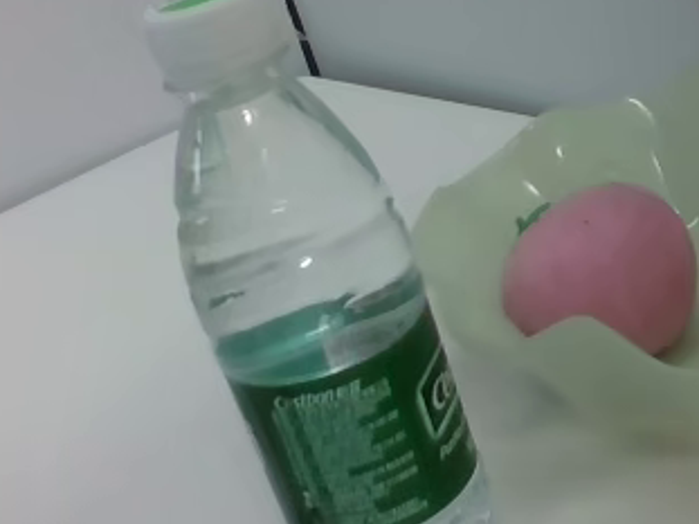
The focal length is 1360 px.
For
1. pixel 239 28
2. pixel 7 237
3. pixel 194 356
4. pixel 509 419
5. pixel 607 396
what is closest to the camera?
pixel 239 28

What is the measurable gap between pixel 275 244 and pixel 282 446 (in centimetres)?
5.8

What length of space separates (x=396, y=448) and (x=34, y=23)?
0.54 metres

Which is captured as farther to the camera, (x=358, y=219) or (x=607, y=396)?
(x=607, y=396)

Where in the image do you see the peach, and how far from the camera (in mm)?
[596, 266], 427 mm

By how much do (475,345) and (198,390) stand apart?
0.533ft

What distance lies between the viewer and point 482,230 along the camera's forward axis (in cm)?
49.6

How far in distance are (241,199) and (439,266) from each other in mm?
138

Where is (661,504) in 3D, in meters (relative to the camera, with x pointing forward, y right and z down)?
(0.390, 0.090, 0.070)

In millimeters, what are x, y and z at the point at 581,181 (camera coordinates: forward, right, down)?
(525, 90, -32)

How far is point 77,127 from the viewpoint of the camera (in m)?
0.85

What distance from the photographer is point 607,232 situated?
0.43 meters

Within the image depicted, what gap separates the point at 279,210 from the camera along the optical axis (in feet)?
1.12

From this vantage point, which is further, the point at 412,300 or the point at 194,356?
the point at 194,356

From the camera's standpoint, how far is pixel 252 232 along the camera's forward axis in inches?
13.49

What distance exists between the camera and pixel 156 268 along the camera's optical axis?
2.220 feet

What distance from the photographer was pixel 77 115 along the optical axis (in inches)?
33.43

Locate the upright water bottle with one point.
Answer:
[315, 369]

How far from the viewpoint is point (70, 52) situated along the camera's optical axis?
0.84 meters
